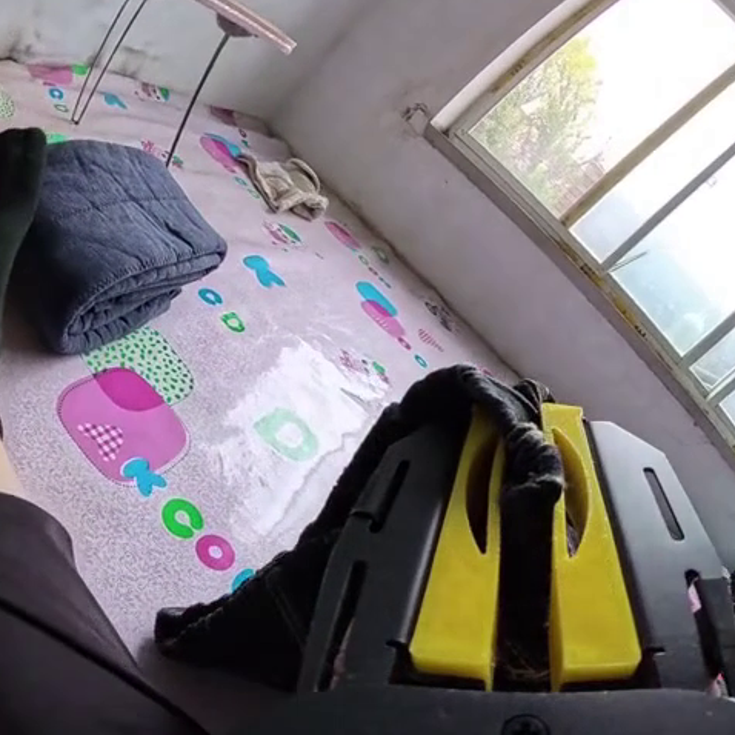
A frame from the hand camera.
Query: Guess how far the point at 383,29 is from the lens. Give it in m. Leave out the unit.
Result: 1.26
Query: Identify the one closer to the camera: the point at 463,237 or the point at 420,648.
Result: point at 420,648
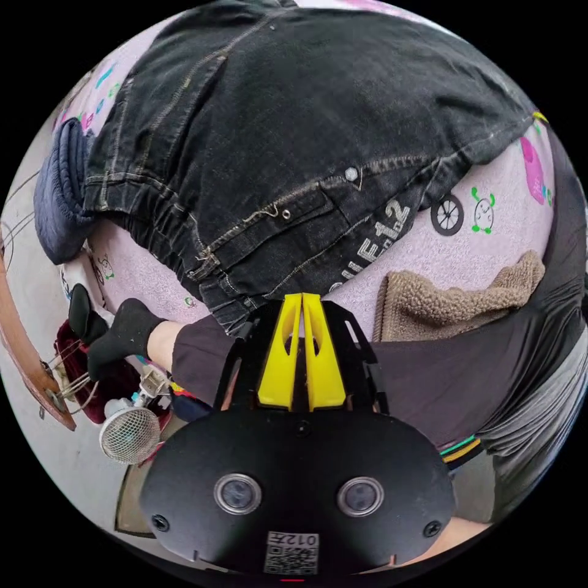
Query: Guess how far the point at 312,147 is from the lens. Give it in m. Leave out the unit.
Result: 0.10
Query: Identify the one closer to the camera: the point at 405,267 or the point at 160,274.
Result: point at 405,267
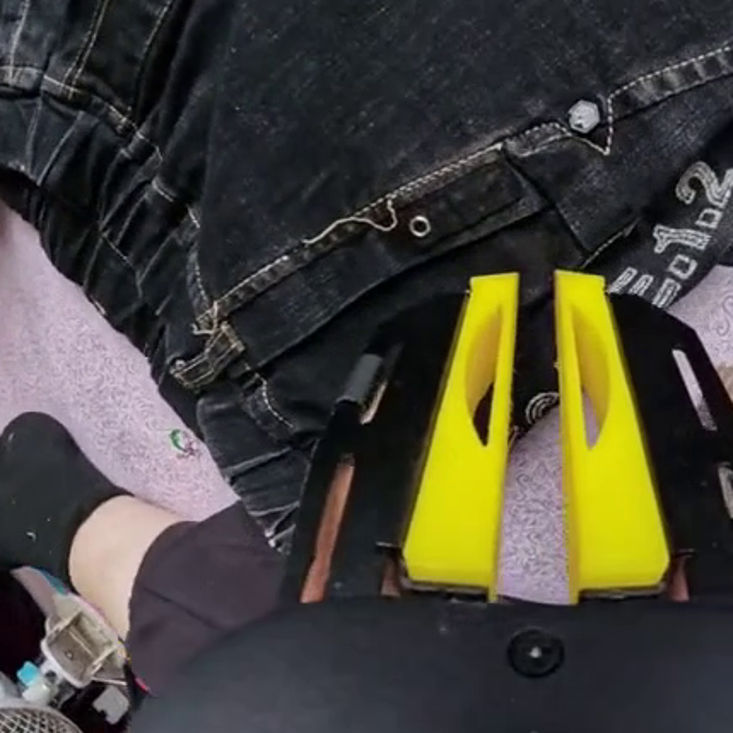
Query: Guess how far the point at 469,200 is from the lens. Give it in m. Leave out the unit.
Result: 0.14
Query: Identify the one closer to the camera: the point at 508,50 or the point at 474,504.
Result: point at 474,504
